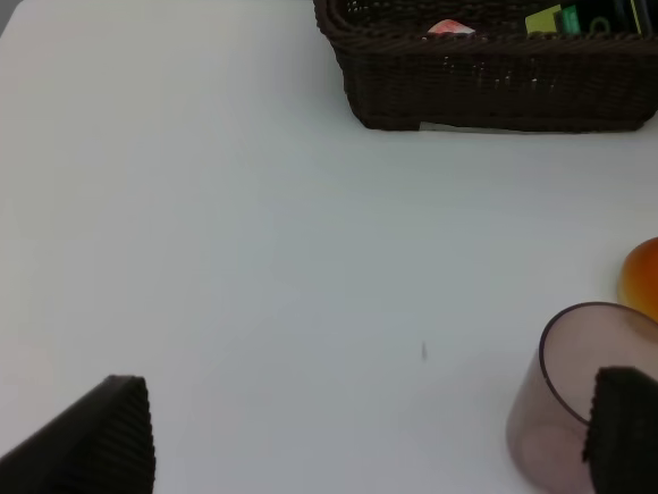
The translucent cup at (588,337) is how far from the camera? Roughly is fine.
34 cm

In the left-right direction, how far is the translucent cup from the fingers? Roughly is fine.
right 11 cm

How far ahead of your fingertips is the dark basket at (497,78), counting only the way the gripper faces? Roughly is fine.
39 cm

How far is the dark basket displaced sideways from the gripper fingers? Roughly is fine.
right 10 cm

